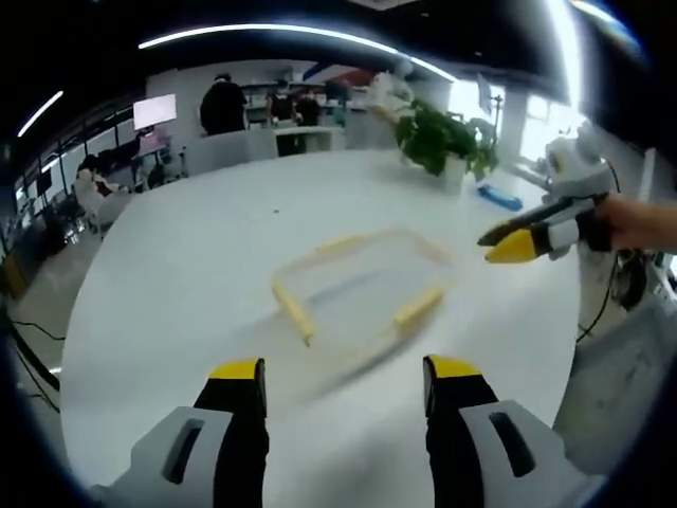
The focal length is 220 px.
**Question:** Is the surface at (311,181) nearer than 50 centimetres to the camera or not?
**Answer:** no

